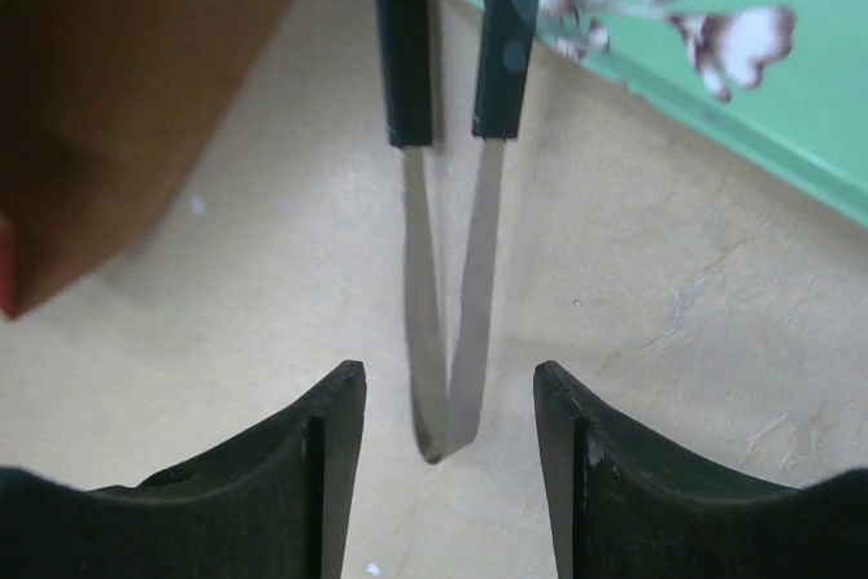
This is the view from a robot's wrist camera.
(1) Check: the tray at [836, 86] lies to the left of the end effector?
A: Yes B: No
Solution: B
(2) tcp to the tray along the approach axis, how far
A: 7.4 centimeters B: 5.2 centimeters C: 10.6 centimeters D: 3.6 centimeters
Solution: A
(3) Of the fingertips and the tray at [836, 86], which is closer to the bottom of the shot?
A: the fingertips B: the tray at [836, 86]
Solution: A
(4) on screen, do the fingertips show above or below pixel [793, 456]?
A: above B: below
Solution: A
